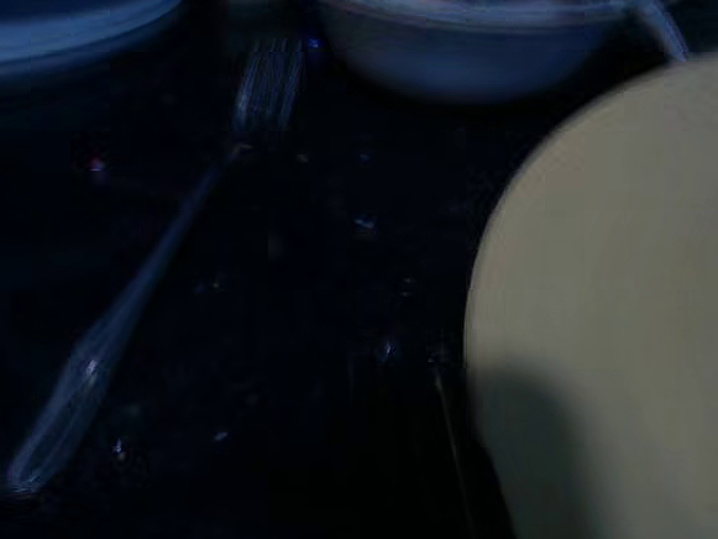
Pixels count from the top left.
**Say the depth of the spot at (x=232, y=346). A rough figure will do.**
The estimated depth of the spot at (x=232, y=346) from the camera is 5 inches.

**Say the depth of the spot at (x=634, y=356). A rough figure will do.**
The estimated depth of the spot at (x=634, y=356) from the camera is 4 inches.

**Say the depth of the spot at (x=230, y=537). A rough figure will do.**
The estimated depth of the spot at (x=230, y=537) from the camera is 4 inches.

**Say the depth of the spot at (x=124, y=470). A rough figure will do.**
The estimated depth of the spot at (x=124, y=470) from the camera is 4 inches.

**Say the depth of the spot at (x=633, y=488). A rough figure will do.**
The estimated depth of the spot at (x=633, y=488) from the camera is 4 inches.

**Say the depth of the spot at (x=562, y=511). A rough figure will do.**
The estimated depth of the spot at (x=562, y=511) from the camera is 3 inches.

